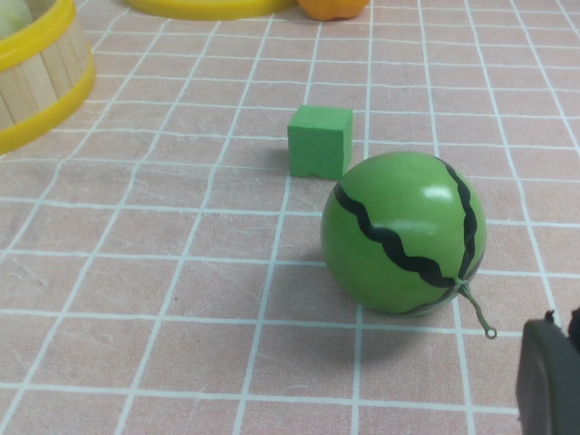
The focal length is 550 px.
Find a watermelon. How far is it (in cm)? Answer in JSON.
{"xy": [403, 232], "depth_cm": 22.2}
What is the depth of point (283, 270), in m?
0.297
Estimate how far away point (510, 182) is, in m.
0.354
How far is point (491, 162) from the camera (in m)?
0.370
